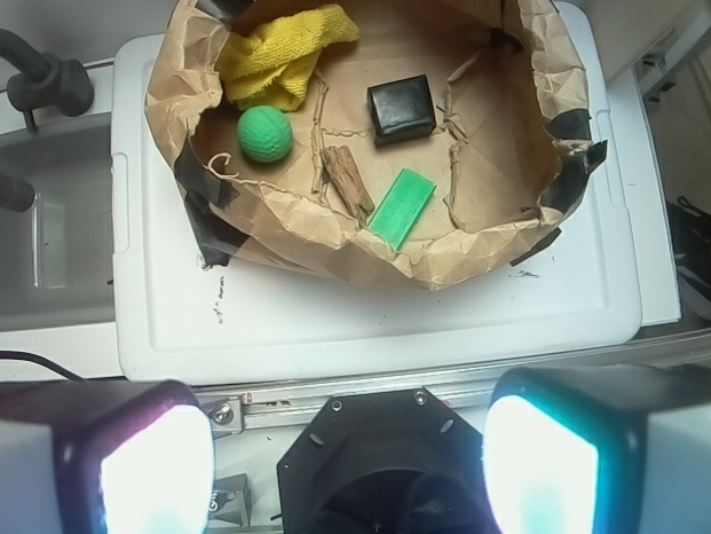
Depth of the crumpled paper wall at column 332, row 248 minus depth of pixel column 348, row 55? Estimated -12 cm.
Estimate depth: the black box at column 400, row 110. Close to 28 cm.
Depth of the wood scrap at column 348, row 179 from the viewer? Maybe 28 cm.
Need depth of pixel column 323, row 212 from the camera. Approximately 19 cm.
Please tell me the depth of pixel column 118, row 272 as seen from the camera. I'd say 28 cm.
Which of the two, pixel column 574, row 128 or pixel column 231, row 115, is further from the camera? My answer is pixel column 231, row 115.
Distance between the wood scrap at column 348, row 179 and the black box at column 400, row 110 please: Roughly 6 cm in a straight line.
